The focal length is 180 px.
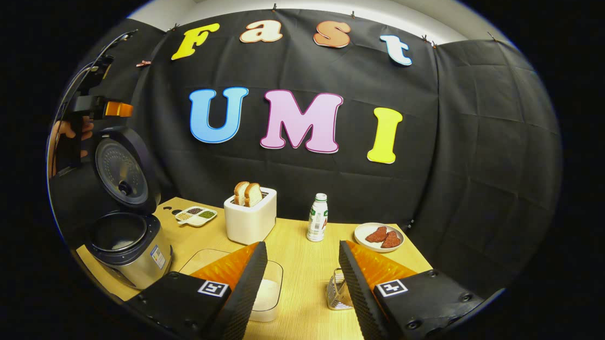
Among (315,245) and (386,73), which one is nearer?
(315,245)

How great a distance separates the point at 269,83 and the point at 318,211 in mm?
679

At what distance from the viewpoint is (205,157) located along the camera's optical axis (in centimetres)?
78.2

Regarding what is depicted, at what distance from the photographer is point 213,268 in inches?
3.51

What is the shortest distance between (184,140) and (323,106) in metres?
0.731

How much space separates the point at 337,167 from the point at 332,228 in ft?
1.044

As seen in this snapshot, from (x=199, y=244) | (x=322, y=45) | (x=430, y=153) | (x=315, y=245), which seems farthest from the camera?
(x=430, y=153)

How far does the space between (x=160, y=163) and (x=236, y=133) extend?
0.473 metres

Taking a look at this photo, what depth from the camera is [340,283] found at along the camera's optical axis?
0.991ft

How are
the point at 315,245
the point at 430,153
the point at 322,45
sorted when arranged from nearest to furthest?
the point at 315,245
the point at 322,45
the point at 430,153

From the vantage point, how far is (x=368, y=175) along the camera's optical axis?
2.672ft

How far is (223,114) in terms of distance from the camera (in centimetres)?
73.8

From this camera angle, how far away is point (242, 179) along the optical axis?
810 millimetres

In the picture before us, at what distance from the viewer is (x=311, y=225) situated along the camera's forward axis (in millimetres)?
595

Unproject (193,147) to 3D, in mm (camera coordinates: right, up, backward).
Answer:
(-561, 128, -757)

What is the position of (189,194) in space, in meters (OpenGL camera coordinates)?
(-0.600, -0.153, -0.778)

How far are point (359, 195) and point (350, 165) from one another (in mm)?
180

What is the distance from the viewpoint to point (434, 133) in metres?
0.778

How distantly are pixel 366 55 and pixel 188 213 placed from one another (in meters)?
1.251

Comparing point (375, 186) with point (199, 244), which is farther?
point (375, 186)

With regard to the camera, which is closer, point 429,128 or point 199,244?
point 199,244

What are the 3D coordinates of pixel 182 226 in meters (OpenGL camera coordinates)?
(-0.478, -0.261, -0.539)

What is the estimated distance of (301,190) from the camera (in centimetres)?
82.6
